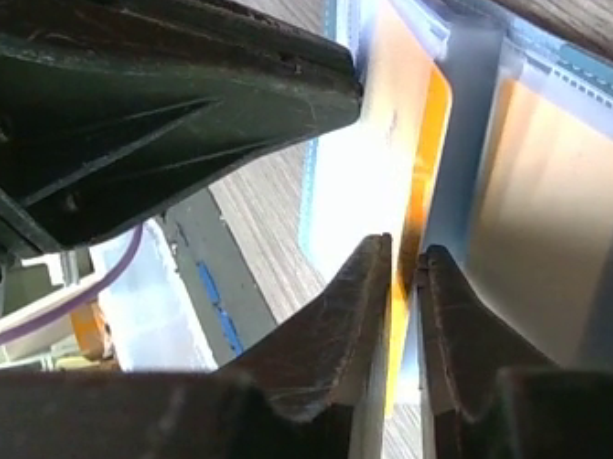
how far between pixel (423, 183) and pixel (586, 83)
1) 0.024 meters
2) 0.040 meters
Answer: 2
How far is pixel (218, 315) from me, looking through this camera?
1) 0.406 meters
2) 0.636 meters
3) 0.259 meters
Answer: 1
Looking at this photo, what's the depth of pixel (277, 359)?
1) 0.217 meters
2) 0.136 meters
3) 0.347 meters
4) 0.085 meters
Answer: 4
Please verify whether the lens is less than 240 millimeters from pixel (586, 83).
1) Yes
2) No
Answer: 1
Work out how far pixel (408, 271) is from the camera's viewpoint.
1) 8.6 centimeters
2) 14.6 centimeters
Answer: 2
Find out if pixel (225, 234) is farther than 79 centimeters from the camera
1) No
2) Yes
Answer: 1
